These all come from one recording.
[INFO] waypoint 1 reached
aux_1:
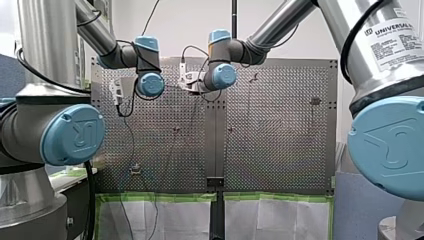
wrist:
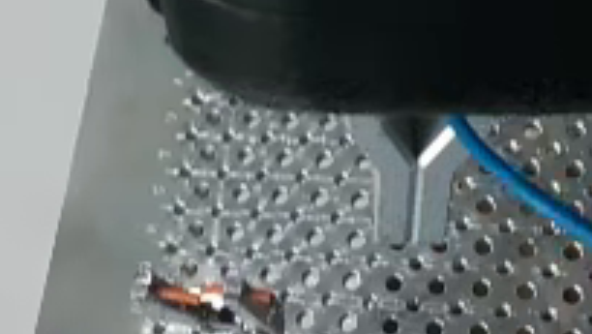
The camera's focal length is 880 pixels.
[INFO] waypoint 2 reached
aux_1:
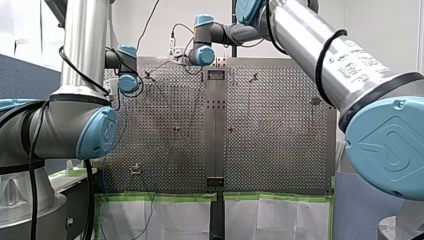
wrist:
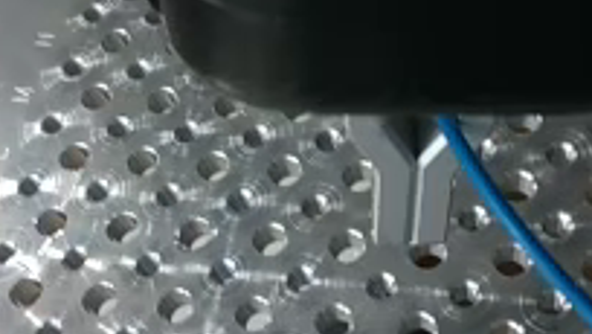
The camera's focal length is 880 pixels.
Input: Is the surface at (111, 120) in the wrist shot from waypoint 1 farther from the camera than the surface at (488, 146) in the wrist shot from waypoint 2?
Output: yes
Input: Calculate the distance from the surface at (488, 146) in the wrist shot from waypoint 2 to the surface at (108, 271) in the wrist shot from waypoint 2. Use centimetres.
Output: 10.2cm
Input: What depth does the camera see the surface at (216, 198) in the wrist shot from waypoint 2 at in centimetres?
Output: 23.2cm
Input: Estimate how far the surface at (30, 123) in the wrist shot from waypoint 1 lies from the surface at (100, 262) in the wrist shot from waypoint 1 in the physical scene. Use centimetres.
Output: 9.3cm
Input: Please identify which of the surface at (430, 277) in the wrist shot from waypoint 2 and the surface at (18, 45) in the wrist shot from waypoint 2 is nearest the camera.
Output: the surface at (430, 277) in the wrist shot from waypoint 2
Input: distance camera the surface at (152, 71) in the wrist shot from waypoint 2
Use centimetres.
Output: 25.7cm
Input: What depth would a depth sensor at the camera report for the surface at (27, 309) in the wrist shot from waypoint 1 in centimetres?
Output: 44.3cm
